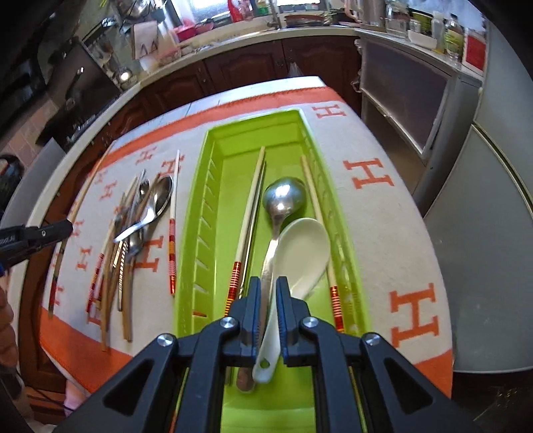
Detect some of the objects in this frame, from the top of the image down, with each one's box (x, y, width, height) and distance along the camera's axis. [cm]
- white orange tablecloth: [40, 87, 412, 308]; 12.7 cm
- green plastic tray: [175, 110, 195, 323]; 23.8 cm
- wooden chopstick: [224, 147, 41, 170]; 16.1 cm
- wooden chopstick: [168, 150, 13, 146]; 19.1 cm
- wooden chopstick: [301, 155, 43, 177]; 13.5 cm
- wooden chopstick: [122, 173, 38, 169]; 19.1 cm
- metal spoon: [127, 176, 46, 82]; 23.7 cm
- metal spoon: [114, 176, 59, 67]; 23.9 cm
- metal spoon: [258, 177, 48, 168]; 18.4 cm
- white ceramic spoon: [253, 218, 77, 165]; 15.7 cm

